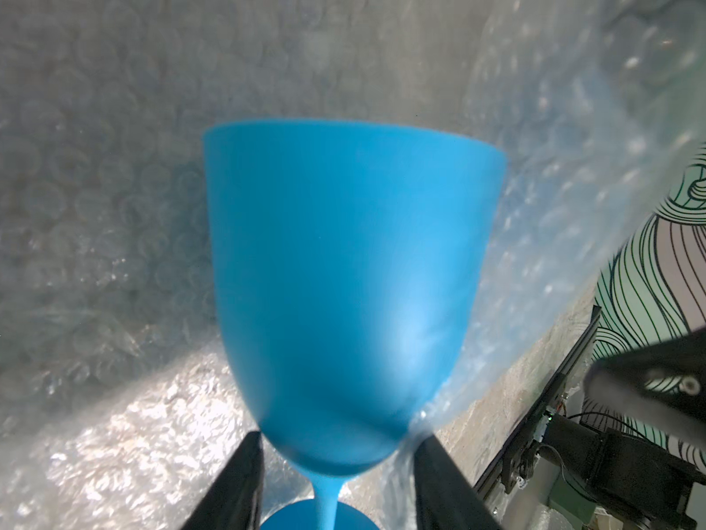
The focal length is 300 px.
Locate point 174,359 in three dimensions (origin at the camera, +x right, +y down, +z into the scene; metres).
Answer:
(-0.067, 0.033, 0.107)

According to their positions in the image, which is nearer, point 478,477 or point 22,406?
point 22,406

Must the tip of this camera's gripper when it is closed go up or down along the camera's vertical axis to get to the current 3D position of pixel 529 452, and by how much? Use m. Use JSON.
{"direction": "down", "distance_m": 0.190}

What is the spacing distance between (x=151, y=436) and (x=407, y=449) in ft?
0.31

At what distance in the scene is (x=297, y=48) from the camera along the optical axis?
0.378 ft

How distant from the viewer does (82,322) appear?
0.09 m

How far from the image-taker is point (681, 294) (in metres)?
0.53

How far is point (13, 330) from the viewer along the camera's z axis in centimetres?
7.8

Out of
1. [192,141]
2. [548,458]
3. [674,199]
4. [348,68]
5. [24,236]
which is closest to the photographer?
[24,236]

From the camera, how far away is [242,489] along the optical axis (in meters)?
0.07

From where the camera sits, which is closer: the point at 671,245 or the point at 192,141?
the point at 192,141

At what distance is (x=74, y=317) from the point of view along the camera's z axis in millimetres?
86

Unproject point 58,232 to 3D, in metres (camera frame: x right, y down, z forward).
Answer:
(-0.085, -0.009, 0.080)

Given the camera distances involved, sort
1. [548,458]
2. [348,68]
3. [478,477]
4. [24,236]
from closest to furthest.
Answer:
[24,236] → [348,68] → [478,477] → [548,458]

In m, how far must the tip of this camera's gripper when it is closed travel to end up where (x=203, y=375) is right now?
0.06

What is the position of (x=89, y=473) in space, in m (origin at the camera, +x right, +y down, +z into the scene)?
(-0.091, 0.067, 0.096)

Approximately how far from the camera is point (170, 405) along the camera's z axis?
109 mm

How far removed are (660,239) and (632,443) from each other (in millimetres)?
328

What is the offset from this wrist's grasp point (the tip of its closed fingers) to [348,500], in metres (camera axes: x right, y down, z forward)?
(0.002, 0.092, 0.097)

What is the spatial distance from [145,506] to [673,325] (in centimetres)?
78.3

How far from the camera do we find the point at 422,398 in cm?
8.4

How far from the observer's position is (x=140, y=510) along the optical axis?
10.9cm

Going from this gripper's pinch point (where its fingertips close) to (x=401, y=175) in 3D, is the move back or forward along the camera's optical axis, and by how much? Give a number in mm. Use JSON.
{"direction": "back", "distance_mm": 36}

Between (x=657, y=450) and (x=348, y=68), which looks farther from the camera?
(x=657, y=450)

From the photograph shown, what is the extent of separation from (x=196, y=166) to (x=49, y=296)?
56 millimetres

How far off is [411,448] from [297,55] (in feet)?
0.45

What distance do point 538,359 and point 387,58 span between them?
39.6cm
